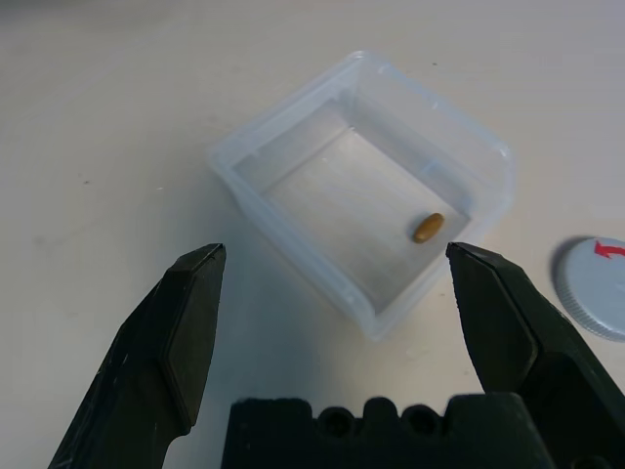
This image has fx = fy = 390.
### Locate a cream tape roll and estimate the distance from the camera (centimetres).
I can't tell, because I don't see any cream tape roll.

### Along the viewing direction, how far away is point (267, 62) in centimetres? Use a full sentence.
The camera sees point (267, 62) at a depth of 27.4 centimetres.

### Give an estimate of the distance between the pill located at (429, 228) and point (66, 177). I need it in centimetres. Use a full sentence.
From the pill located at (429, 228) to point (66, 177) it is 21.3 centimetres.

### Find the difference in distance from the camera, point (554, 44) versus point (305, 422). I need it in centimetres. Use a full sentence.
Depth-wise, point (554, 44) exceeds point (305, 422) by 22.1 centimetres.

